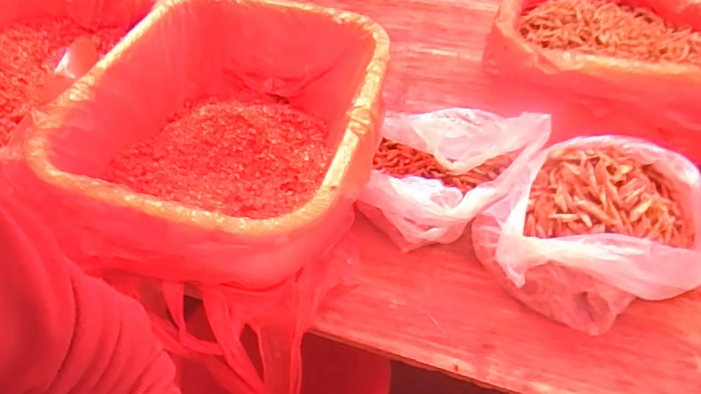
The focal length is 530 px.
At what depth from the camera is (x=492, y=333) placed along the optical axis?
0.526 meters

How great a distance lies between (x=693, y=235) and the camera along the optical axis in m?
0.599

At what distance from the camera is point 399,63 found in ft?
2.793

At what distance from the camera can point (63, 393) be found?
304mm

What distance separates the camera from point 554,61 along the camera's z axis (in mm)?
666

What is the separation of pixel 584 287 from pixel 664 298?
0.299ft

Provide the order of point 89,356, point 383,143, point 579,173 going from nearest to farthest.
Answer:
point 89,356 < point 579,173 < point 383,143

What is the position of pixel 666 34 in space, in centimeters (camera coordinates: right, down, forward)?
(45.1, -23.5, 80.8)

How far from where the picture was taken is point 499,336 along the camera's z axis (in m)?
0.524

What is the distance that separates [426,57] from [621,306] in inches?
19.41

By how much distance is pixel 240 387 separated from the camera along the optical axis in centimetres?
56.0

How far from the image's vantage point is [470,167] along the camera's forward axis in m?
0.604

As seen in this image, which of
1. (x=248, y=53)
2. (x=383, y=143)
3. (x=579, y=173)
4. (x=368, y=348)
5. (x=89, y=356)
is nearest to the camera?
(x=89, y=356)

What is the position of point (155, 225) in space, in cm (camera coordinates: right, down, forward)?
(-16.7, 2.4, 44.2)

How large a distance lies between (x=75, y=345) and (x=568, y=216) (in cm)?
45.9

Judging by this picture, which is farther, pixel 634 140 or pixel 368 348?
pixel 634 140

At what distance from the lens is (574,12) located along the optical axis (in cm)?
77.1

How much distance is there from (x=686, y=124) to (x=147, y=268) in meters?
0.597

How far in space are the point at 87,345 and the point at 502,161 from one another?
0.464 metres

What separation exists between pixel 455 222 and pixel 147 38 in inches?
16.86

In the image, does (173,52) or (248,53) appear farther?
(248,53)

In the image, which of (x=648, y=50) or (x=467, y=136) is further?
(x=648, y=50)

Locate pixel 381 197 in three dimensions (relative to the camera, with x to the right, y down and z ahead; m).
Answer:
(0.031, 0.001, 0.572)
